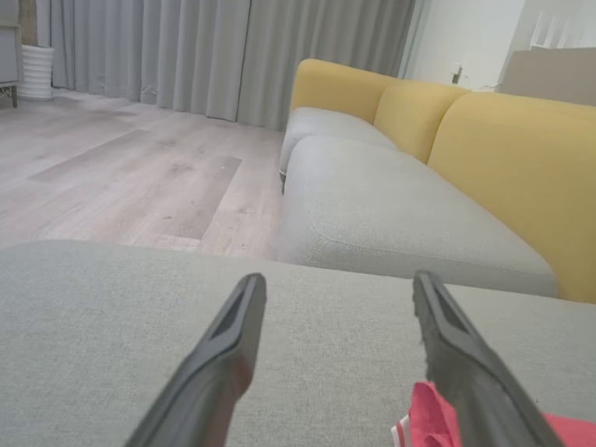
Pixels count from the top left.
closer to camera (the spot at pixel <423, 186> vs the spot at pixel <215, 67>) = spot at pixel <423, 186>
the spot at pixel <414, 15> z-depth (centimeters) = 343
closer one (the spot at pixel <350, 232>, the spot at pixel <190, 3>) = spot at pixel <350, 232>
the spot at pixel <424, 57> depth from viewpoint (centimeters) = 296
